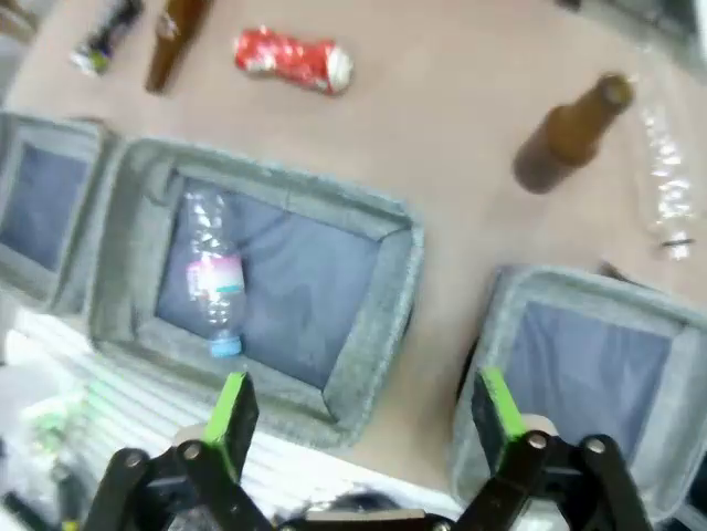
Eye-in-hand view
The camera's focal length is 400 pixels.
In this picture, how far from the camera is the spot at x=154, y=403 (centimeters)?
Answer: 57.0 centimeters
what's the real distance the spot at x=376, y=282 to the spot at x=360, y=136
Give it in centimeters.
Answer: 15.5 centimeters
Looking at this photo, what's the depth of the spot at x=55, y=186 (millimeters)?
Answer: 448 millimeters
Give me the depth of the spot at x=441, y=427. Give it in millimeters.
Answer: 385 millimeters
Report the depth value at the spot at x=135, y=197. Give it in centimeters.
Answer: 36.7 centimeters
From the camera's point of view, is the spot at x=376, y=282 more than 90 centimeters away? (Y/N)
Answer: N
